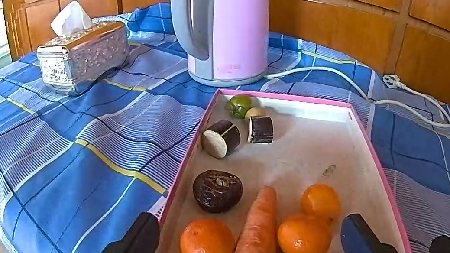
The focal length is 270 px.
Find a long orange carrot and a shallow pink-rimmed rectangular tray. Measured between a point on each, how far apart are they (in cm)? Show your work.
Long orange carrot: pixel (257, 237), depth ≈ 17.5 cm
Shallow pink-rimmed rectangular tray: pixel (182, 170), depth ≈ 22.9 cm
Difference in the image plane ≈ 7.6 cm
Depth difference = 22.9 - 17.5 = 5.4 cm
Distance = sqrt(difference in the image plane^2 + depth difference^2) = sqrt(7.6^2 + 5.4^2) = 9.3 cm
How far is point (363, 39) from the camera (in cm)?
50.9
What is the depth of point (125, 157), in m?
0.273
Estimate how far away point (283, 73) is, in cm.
47.1
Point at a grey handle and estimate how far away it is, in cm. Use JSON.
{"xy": [182, 2], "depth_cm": 30.4}
